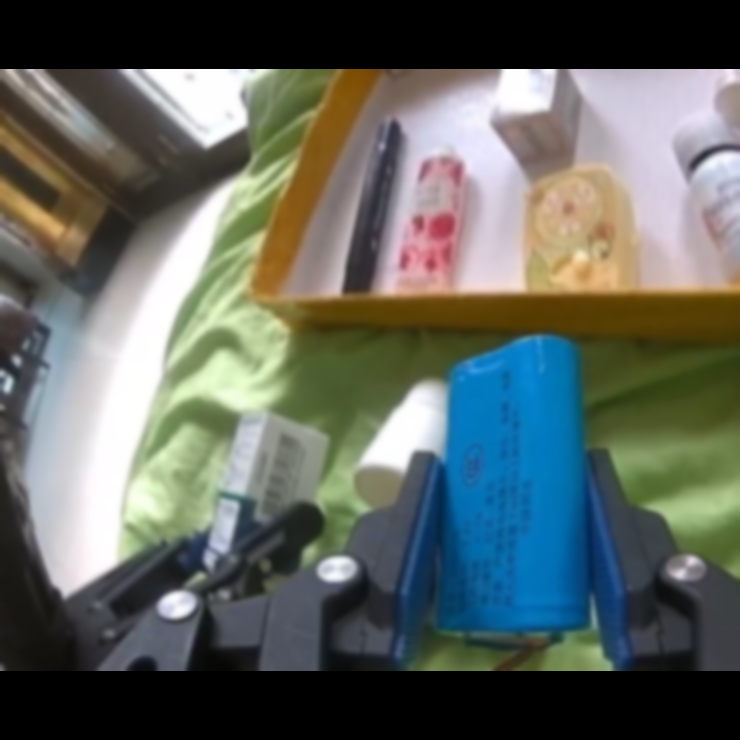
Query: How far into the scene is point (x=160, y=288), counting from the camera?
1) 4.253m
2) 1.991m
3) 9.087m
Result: 2) 1.991m
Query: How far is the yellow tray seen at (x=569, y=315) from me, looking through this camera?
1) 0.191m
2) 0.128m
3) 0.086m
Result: 1) 0.191m
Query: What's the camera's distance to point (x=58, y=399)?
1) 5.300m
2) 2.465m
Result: 2) 2.465m
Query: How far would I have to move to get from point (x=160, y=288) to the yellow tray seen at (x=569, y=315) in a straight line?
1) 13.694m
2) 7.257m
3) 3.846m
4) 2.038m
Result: 4) 2.038m
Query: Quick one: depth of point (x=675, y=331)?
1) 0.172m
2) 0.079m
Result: 1) 0.172m
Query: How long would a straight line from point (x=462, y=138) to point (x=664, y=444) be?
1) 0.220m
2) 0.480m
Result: 1) 0.220m
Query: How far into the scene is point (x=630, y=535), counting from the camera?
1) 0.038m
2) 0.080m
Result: 2) 0.080m
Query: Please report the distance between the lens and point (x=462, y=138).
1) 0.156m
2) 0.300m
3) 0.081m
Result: 2) 0.300m
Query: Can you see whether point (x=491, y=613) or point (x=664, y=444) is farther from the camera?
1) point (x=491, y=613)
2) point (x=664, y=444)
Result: 2) point (x=664, y=444)
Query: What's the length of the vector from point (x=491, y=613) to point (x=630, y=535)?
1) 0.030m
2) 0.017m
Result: 1) 0.030m
